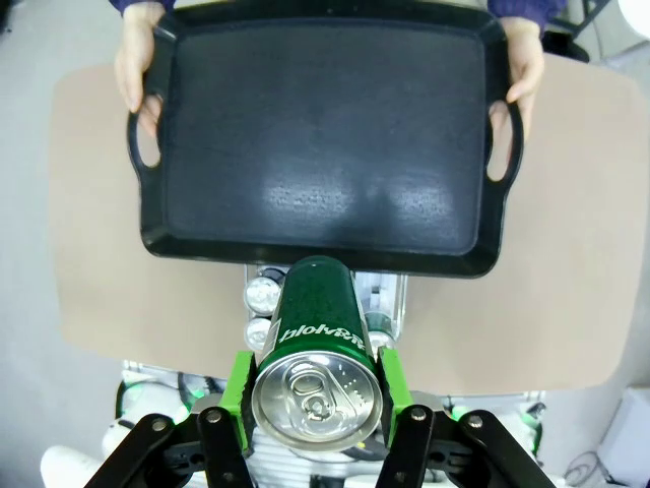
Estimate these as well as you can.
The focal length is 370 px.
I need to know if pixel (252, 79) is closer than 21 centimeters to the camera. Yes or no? no
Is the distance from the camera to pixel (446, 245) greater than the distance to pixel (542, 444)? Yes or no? no
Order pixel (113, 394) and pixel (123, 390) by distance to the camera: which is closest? That would be pixel (123, 390).
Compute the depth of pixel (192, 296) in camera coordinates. Maybe 61.8 centimeters.
